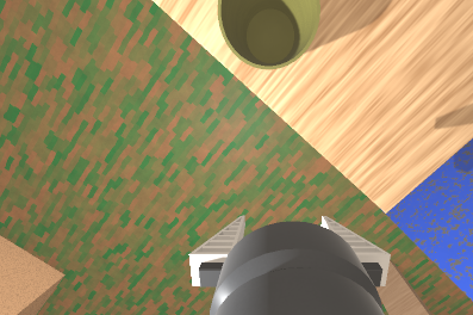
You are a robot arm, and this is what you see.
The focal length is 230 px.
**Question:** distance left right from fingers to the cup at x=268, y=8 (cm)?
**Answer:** left: 1.1cm

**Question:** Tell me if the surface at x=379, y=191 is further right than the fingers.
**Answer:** yes

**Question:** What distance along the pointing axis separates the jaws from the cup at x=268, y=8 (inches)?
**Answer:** approx. 6.0in

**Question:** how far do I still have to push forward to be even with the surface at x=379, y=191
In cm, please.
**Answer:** approx. 15.8cm

